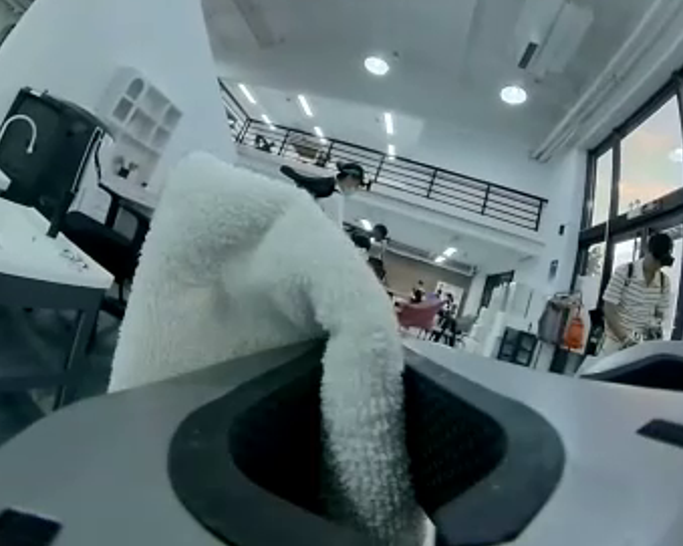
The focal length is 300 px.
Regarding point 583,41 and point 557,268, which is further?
point 557,268

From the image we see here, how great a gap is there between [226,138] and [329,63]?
10.290ft

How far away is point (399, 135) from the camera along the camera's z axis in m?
6.74

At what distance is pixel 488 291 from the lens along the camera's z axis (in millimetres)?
7177

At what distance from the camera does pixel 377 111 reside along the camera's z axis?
254.36 inches

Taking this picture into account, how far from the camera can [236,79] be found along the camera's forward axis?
21.778 ft

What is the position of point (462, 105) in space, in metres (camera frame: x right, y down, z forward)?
(2.805, -3.717, 5.900)

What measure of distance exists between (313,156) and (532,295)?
596.5 centimetres

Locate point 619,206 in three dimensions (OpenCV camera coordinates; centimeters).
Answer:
(444.6, -79.2, 375.2)

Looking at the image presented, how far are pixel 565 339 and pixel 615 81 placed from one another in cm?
425.5

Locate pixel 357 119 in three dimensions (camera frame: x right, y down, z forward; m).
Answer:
(0.386, -3.739, 6.797)

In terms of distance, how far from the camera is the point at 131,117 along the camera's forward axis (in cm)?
304.9

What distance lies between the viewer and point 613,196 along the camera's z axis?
3925mm

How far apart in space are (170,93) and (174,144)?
0.77 metres

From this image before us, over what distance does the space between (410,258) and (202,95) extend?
5.82 metres

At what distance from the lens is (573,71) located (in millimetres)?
3818

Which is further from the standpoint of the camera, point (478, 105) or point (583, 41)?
point (478, 105)

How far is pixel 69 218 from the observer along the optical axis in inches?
51.80

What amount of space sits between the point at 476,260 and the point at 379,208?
2.73 metres

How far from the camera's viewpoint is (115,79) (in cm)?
255.2

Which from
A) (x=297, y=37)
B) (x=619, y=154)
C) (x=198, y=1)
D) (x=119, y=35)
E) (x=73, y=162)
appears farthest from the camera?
(x=297, y=37)

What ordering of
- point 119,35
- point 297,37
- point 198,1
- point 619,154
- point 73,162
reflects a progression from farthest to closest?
point 297,37 → point 619,154 → point 198,1 → point 119,35 → point 73,162

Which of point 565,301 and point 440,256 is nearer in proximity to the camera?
point 565,301
